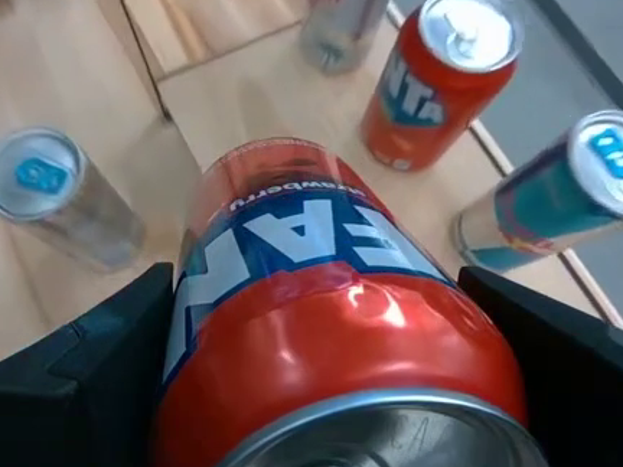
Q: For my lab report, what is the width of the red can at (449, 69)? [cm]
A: 6.0
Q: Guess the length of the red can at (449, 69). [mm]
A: 122
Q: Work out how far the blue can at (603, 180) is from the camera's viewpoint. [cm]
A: 20.5
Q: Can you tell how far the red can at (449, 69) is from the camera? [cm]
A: 23.5
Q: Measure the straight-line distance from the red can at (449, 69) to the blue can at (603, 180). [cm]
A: 8.7
